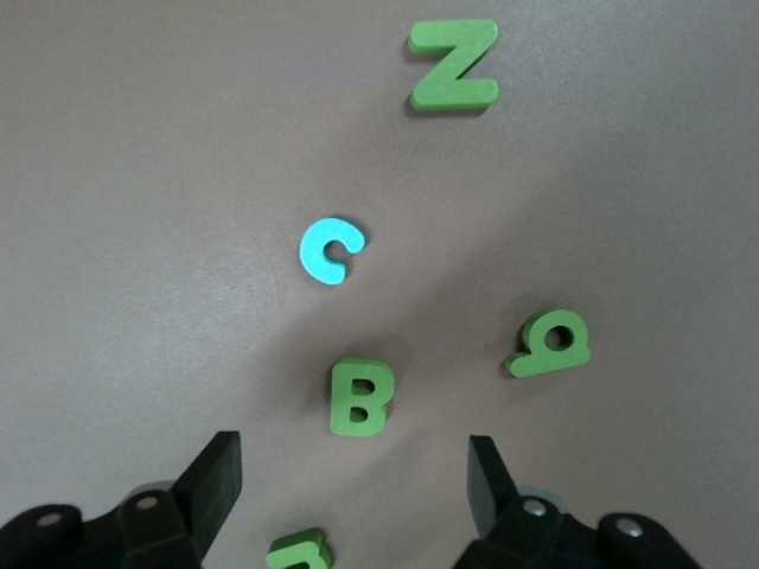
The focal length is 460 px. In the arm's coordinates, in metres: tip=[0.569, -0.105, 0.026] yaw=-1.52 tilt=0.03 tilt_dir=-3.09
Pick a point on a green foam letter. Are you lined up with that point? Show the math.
Green foam letter: at (359, 408)
Going straight down, the gripper lands at: (358, 433)
Error right in the picture ≈ 0.000 m
Error up in the picture ≈ 0.008 m
Picture right, in the arm's axes = (cos(yaw), sin(yaw)) = (cos(-1.52), sin(-1.52)) = (0.051, -0.999)
Picture up, in the arm's axes = (-sin(yaw), cos(yaw)) = (0.999, 0.051)
Move = error right × picture right + error up × picture up = 0.000 × (0.051, -0.999) + 0.008 × (0.999, 0.051) = (0.008, 0.000) m
New position = tip + move = (0.569, -0.105) + (0.008, 0.000) = (0.577, -0.105) m
Length of the move = √(0.008² + 0.000²) = 0.008 m
Lined up (within 0.02 m)? 0.008 < 0.02, so yes
